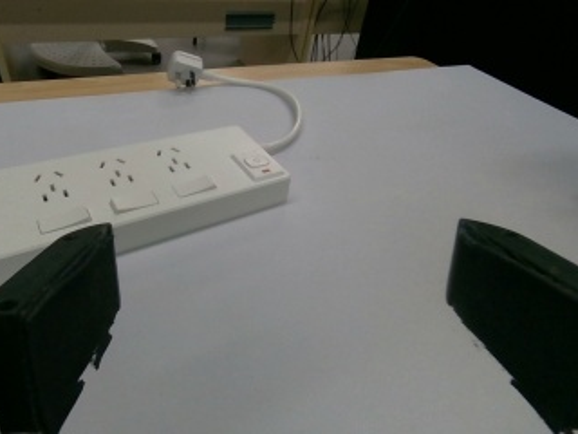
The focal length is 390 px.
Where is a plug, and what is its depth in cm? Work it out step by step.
Pixel: (185, 66)
Endpoints: (168, 68), (203, 68)
Apparent size = 203 - 168 = 35 px
Physical size ≈ 3.8 cm
Depth = focal length · physical size / apparent size = 390 · 3.8 / 35 = 42.3 cm
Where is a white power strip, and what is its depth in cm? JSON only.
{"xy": [163, 187], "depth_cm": 27.7}
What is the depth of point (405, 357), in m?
0.23
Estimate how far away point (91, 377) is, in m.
0.20
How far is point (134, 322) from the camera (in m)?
0.22
